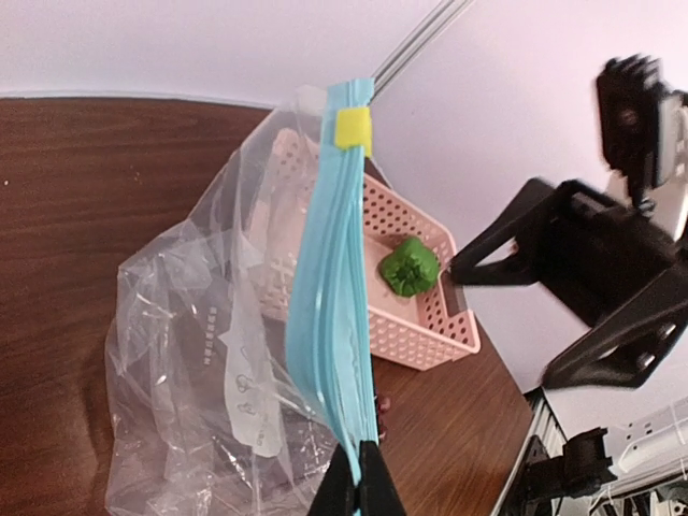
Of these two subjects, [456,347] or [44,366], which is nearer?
[44,366]

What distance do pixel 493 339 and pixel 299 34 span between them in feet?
2.130

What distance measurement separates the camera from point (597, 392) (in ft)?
1.875

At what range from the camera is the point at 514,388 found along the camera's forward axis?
582 millimetres

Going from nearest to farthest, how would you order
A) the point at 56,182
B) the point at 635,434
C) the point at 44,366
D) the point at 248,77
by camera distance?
the point at 44,366
the point at 56,182
the point at 635,434
the point at 248,77

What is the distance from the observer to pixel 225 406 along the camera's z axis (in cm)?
23.9

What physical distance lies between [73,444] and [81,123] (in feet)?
1.100

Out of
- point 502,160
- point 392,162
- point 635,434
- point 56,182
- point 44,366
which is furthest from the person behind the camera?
point 392,162

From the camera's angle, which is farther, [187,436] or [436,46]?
[436,46]

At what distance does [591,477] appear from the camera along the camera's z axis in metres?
0.350

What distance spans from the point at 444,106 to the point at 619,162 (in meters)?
0.578

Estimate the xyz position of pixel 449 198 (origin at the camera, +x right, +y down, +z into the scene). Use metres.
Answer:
(0.188, -0.137, 0.680)

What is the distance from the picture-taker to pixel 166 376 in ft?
0.782

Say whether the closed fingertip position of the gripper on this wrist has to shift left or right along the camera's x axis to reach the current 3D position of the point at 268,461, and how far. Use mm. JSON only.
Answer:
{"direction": "left", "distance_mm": 63}

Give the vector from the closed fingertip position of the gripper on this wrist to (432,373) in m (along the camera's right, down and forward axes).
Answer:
(0.105, 0.087, 0.371)

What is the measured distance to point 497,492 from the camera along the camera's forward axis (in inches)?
16.13

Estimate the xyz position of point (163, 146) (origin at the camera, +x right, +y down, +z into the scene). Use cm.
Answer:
(-22.6, -14.6, 37.5)

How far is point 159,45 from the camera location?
36.6 centimetres

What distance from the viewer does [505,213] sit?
17.3 centimetres

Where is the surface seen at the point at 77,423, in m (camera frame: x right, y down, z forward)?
(-0.193, 0.108, 0.187)

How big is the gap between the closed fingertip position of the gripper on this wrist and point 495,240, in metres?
0.123

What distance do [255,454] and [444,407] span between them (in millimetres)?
285

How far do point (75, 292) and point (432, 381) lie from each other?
1.371 feet

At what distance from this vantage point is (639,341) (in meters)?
0.130

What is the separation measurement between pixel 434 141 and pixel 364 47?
9.02 inches

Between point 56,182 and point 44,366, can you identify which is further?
point 56,182

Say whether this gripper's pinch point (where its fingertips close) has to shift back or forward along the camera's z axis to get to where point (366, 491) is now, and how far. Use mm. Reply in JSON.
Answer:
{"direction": "back", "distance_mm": 27}
